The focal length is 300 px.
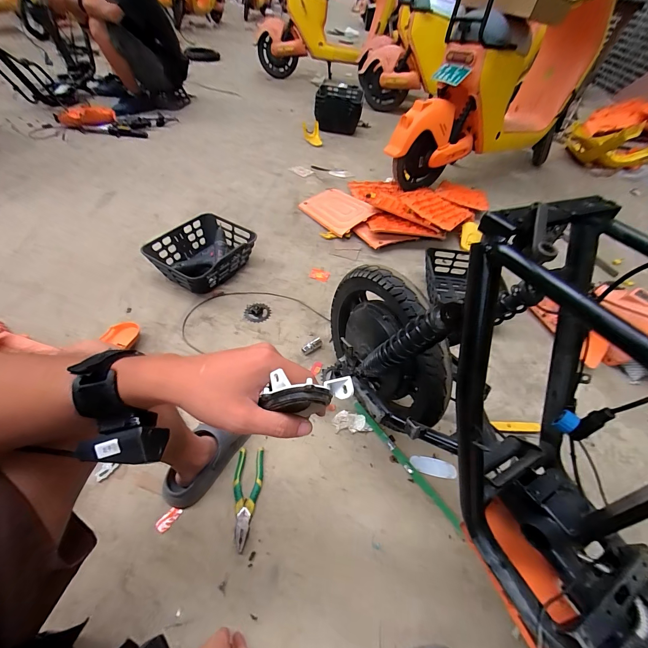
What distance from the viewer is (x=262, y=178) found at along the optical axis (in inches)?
62.24

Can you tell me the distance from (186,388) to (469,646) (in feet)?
2.323

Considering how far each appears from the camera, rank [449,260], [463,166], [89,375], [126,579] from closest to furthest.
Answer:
[89,375], [126,579], [449,260], [463,166]

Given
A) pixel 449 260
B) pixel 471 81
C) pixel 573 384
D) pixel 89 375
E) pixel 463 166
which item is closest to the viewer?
pixel 89 375

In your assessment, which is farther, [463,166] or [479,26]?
[463,166]

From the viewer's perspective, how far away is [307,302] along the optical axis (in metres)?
1.098

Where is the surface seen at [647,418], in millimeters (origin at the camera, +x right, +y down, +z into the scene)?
(967, 281, 890)

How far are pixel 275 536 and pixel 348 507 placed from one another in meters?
0.163

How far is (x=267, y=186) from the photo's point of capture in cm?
156.1

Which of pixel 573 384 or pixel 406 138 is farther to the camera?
pixel 406 138

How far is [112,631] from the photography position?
51.7 centimetres

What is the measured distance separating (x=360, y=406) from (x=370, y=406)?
26.1cm

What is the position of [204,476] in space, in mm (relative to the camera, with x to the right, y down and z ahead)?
(-258, 331, 662)

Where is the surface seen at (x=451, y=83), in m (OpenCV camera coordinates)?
(0.593, -1.110, 1.416)

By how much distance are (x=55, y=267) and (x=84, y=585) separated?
39.88 inches

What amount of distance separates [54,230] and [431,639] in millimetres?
1778

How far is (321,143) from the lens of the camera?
6.639ft

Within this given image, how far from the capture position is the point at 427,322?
39.9 cm

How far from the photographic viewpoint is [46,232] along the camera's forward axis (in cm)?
126.5

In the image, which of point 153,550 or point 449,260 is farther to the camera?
point 449,260

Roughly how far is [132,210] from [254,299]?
2.629 ft

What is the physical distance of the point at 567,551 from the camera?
1.397 feet

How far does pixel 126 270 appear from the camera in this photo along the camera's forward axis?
1.116 m
